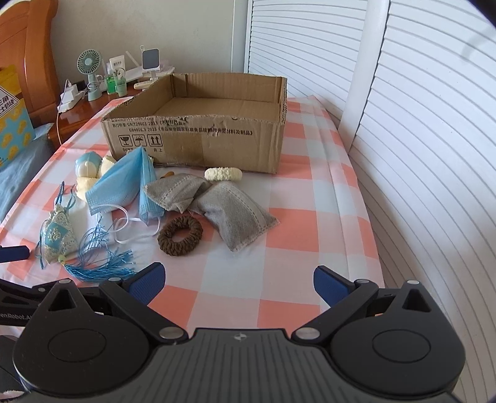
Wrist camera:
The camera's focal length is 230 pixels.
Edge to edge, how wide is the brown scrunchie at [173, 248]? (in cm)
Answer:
4.8 centimetres
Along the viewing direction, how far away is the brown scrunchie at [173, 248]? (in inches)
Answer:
8.5 inches
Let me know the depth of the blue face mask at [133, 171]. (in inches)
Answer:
9.6 inches
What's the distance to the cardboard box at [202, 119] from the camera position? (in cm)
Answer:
25.2 centimetres
